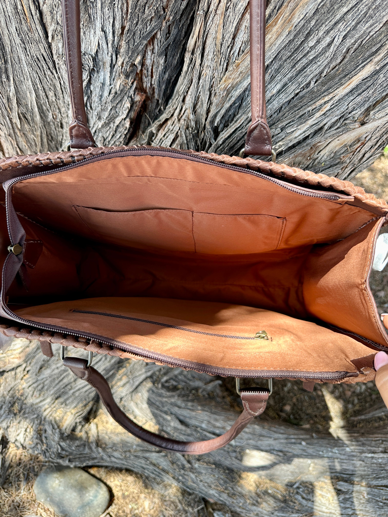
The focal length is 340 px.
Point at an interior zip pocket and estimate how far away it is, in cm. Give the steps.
Location: (169, 326)
Opposite edges: (72, 310), (266, 338)
Size in pixels = sqrt((266 - 72)^2 + (338 - 310)^2) = 196 px
Actual size ≈ 18.9 cm
Depth = focal length * actual size / size in pixels = 340 * 18.9 / 196 = 32.8 cm
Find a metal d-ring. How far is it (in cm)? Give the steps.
Location: (271, 154)
Opposite edges: (239, 152), (276, 156)
Size in pixels = sqrt((276 - 239)^2 + (156 - 152)^2) = 37 px
Actual size ≈ 3.6 cm
Depth = focal length * actual size / size in pixels = 340 * 3.6 / 37 = 33.1 cm
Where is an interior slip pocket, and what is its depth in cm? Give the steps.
Location: (184, 230)
Opposite edges: (84, 223), (281, 237)
Size in pixels = sqrt((281 - 84)^2 + (237 - 223)^2) = 197 px
Actual size ≈ 22.3 cm
Depth = focal length * actual size / size in pixels = 340 * 22.3 / 197 = 38.5 cm
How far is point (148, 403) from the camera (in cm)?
45.0
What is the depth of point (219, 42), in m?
0.35
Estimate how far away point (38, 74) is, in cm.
39.3
